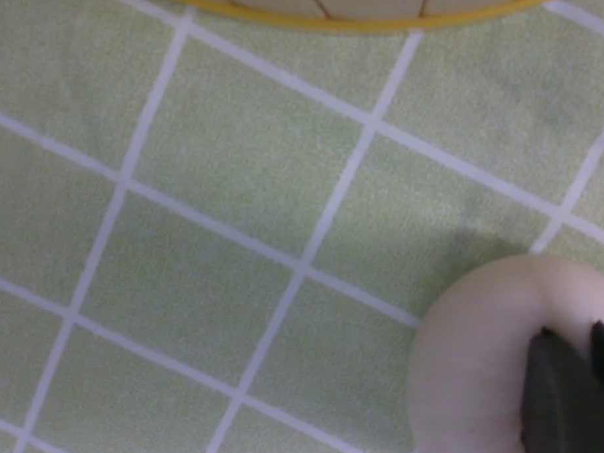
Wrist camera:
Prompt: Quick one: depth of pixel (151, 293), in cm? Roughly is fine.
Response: It's about 16 cm away.

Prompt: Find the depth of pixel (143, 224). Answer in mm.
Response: It's about 151 mm away.

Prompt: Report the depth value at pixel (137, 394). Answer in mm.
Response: Somewhere near 162 mm.

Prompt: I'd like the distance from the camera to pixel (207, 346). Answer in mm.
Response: Somewhere near 156 mm.

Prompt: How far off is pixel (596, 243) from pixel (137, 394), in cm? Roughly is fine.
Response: Looks like 12 cm.

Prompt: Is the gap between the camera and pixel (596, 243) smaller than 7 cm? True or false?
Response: false

